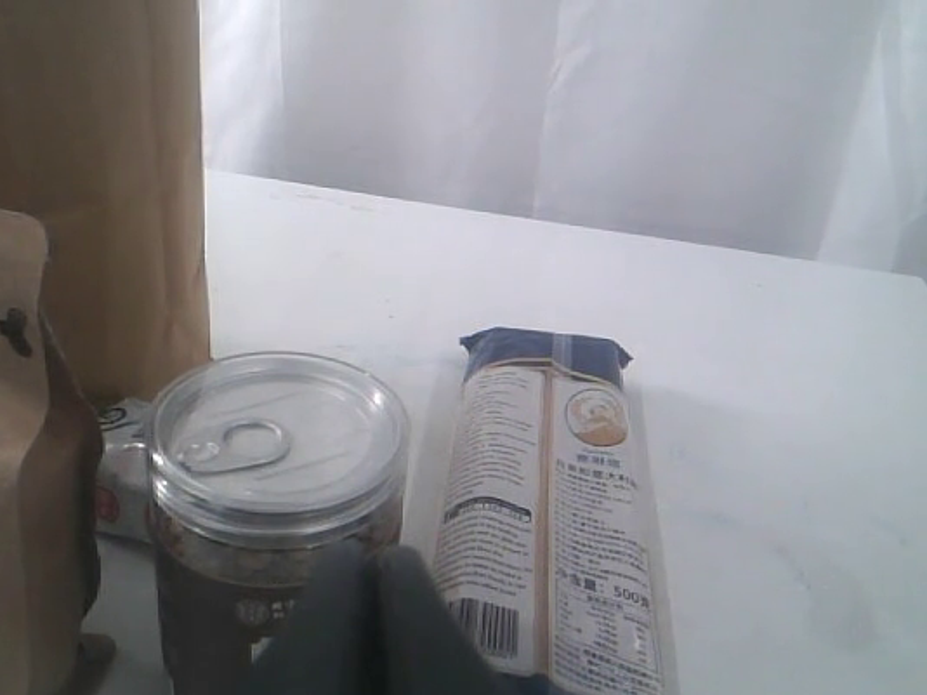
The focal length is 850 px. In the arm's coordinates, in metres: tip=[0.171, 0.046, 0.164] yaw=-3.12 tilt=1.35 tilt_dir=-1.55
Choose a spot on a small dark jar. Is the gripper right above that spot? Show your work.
Small dark jar: pixel (273, 541)
Spot straight below the gripper: below the image
Offset right in the image ≈ -0.025 m
Offset up in the image ≈ 0.092 m
Image right, in the arm's axes = (cos(yaw), sin(yaw)) = (cos(-3.12), sin(-3.12)) = (-1.000, -0.022)
Image up, in the arm's axes = (-sin(yaw), cos(yaw)) = (0.022, -1.000)
Move = offset right · image right + offset up · image up = -0.025 · (-1.000, -0.022) + 0.092 · (0.022, -1.000) = (0.027, -0.091) m
Goal = tip + move = (0.171, 0.046) + (0.027, -0.091) = (0.198, -0.045) m
Distance to move = √(0.027² + (-0.091)²) = 0.095 m
Lined up (within 0.02 m)? 0.095 ≥ 0.02, so no
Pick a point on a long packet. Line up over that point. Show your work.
Long packet: pixel (558, 504)
Spot straight below the gripper: below the image
Offset right in the image ≈ 0.086 m
Offset up in the image ≈ 0.202 m
Image right, in the arm's axes = (cos(yaw), sin(yaw)) = (cos(-3.12), sin(-3.12)) = (-1.000, -0.022)
Image up, in the arm's axes = (-sin(yaw), cos(yaw)) = (0.022, -1.000)
Move = offset right · image right + offset up · image up = 0.086 · (-1.000, -0.022) + 0.202 · (0.022, -1.000) = (-0.082, -0.204) m
Goal = tip + move = (0.171, 0.046) + (-0.082, -0.204) = (0.089, -0.158) m
Distance to move = √((-0.082)² + (-0.204)²) = 0.220 m
Already lined up (within 0.02 m)? 0.220 ≥ 0.02, so no
